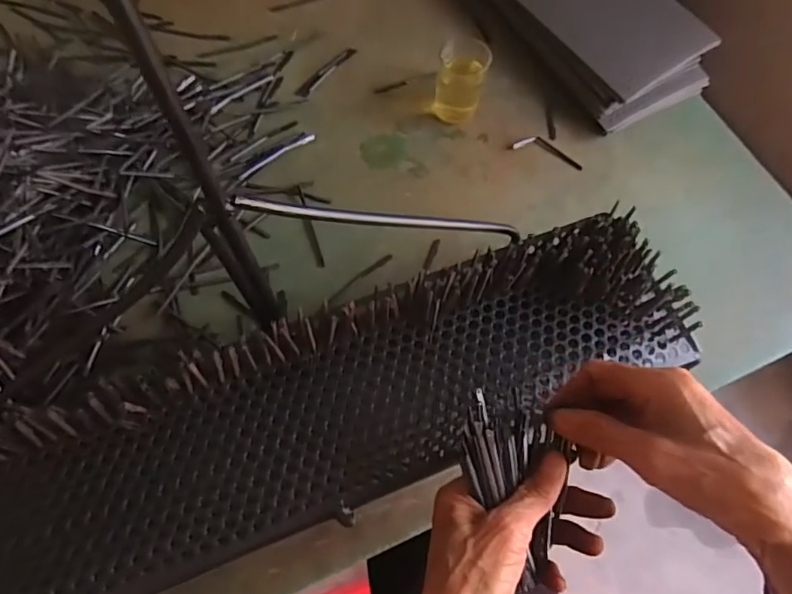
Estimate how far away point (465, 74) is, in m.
0.54
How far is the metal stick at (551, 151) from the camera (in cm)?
59.0
